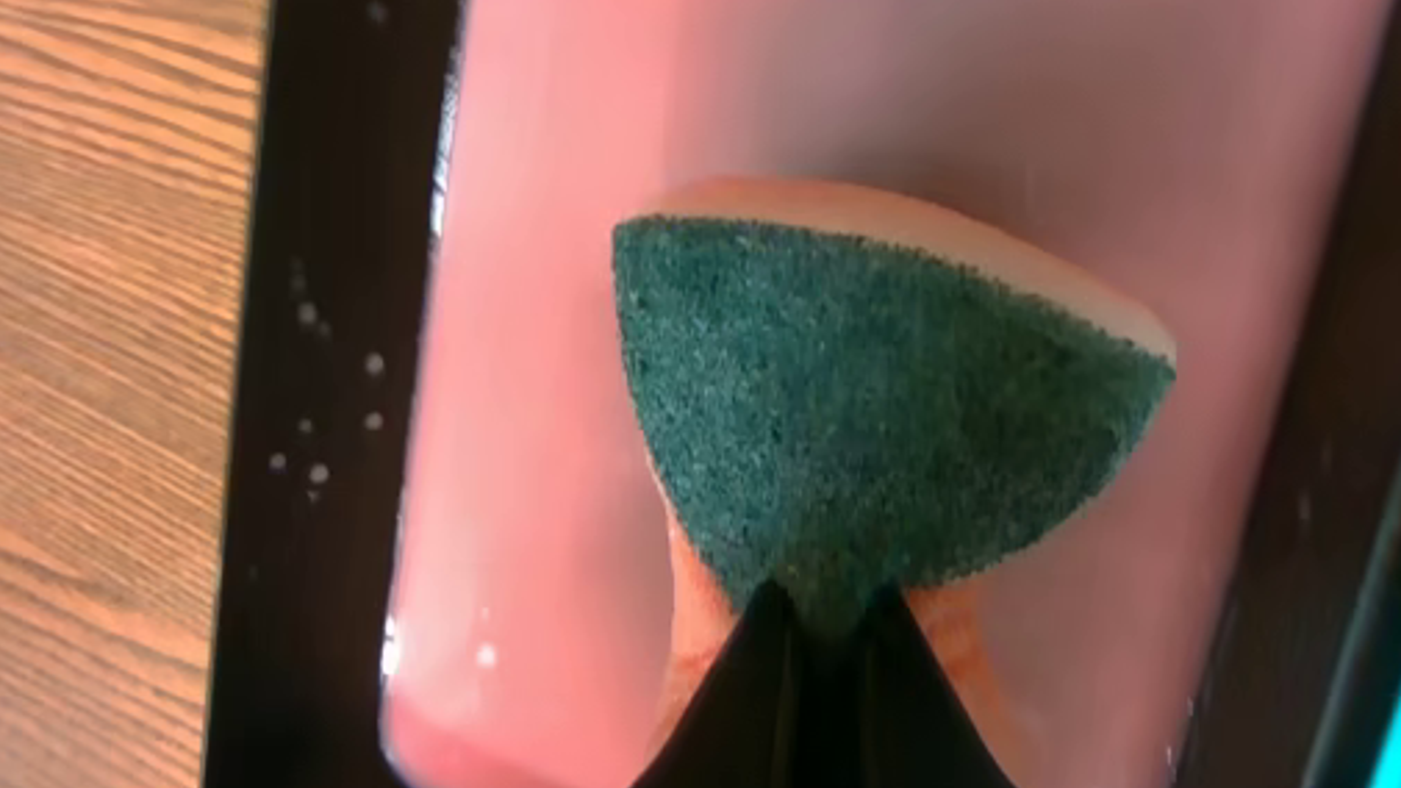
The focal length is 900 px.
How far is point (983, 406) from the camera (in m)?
0.09
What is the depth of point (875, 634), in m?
0.08
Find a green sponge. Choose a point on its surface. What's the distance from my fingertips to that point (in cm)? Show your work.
Where the fingertips would meet: pixel (816, 630), depth ≈ 9.5 cm
Green sponge: pixel (891, 414), depth ≈ 8.7 cm
Ahead = object depth − fingertip depth = 8.7 − 9.5 = -0.8 cm
Right of the fingertips ≈ 0.7 cm
Down from the fingertips ≈ -2.4 cm
Total distance = √(ahead² + right² + down²) = √((-0.8)² + 0.7² + (-2.4)²) = 2.6 cm
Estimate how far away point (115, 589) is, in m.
0.25
